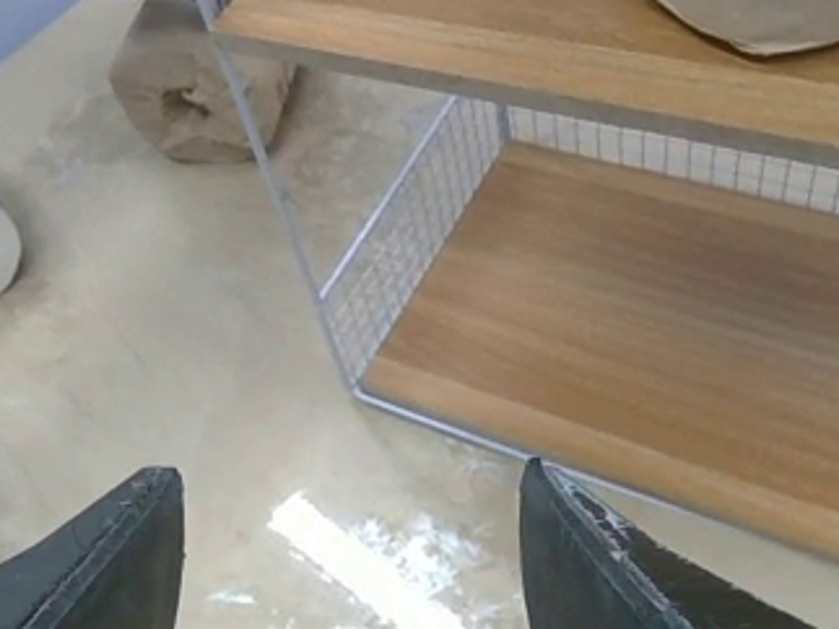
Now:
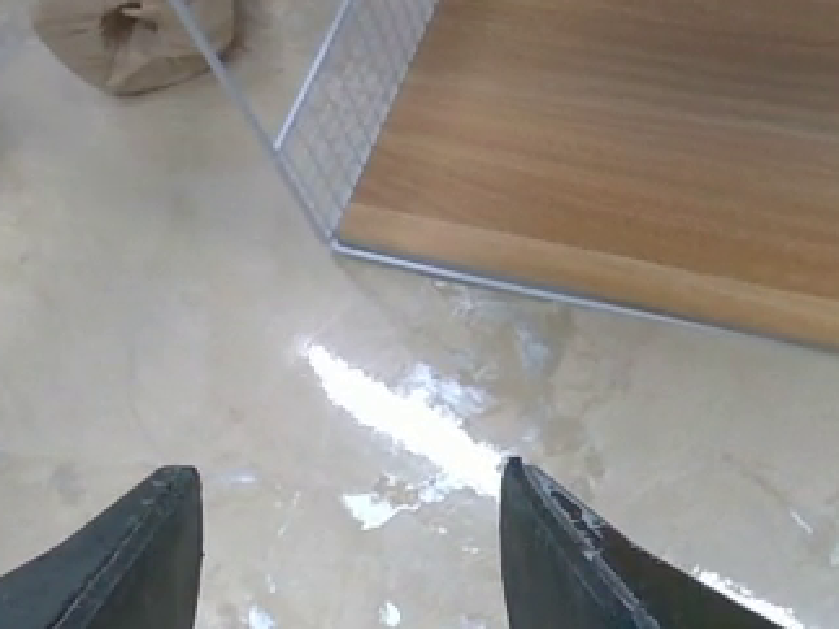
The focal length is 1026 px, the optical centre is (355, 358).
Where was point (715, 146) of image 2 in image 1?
[715, 352]
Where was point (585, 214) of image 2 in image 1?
[592, 396]
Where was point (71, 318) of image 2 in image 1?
[97, 424]
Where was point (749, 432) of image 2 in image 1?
hidden
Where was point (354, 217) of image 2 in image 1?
[378, 369]
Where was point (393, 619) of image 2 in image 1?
out of view
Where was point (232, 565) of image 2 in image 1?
out of view
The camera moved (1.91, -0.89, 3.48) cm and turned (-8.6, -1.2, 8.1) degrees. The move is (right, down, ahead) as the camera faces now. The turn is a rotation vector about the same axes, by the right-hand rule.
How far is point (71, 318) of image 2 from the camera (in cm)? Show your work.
Match in image 1: (97, 424)
Lens distortion: small
With the camera's turn undone = (97, 424) rotated by (8.6, 1.2, -8.1) degrees = (121, 304)
Shift in x = 121 - 71 = 50 px
Pixels from centre = 121 - 355 = -234 px
Depth = (focal length · move right - pixels from centre · move ahead) / shift = (1026 · 1.91 - (-234) · 3.48) / 50 = (1959.66 - (-814.32)) / 50 = 2773.98 / 50 = 55.5 cm
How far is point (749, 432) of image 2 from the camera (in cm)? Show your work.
Match in image 1: hidden, so can't triangulate
Estimated depth ≈ 41.6 cm
